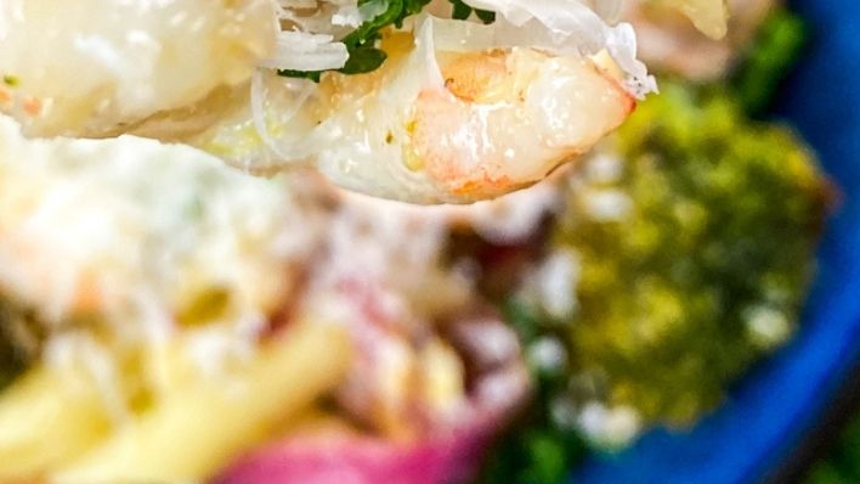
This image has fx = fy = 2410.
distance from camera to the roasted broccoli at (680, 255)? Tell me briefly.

Roughly 10.1 in.

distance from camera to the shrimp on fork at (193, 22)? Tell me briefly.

Roughly 5.7 in.

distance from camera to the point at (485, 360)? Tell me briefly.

Roughly 10.5 in.

